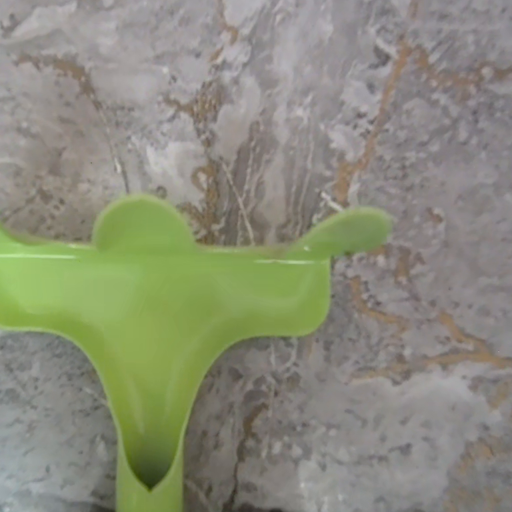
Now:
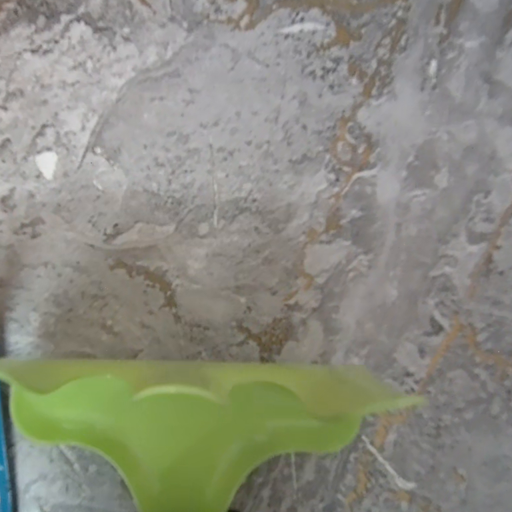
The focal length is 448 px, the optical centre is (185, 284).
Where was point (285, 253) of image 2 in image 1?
[202, 8]
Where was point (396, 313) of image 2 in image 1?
[335, 50]
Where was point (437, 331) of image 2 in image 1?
[384, 60]
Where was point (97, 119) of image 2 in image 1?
out of view
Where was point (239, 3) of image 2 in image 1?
out of view
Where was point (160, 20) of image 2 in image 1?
out of view
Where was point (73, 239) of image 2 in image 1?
out of view
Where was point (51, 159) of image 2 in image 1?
out of view
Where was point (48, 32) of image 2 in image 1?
out of view
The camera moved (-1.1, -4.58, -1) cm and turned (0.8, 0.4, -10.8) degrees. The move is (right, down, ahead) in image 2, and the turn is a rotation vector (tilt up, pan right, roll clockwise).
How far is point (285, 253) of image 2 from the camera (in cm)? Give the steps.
Same point in image 1: (202, 8)
Lens distortion: small, but non-square pixels can throw off triangulation
Depth by eye ≈ 10.8 cm
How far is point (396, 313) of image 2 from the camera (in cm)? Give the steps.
Same point in image 1: (335, 50)
Lens distortion: small, but non-square pixels can throw off triangulation
Depth by eye ≈ 10.9 cm
